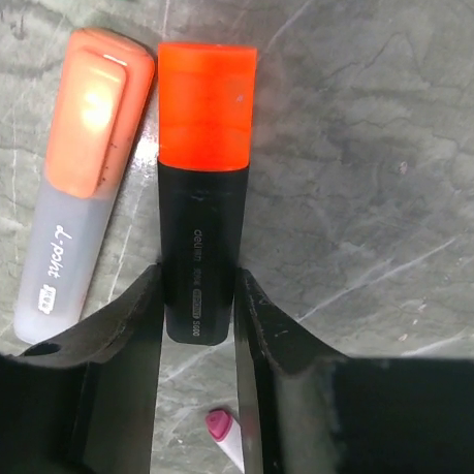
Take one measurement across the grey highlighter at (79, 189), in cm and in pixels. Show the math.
Actual size ≈ 2.3 cm
Edge pixels: (41, 181), (116, 197)
Size in pixels = √((116 - 41)² + (197 - 181)²) = 77 px
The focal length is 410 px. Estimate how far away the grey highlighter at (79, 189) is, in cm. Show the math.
Distance = focal length × actual size / size in pixels = 410 × 2.3 / 77 = 12.2 cm
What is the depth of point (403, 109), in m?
0.12
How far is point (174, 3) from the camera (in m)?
0.11
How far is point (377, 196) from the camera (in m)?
0.13
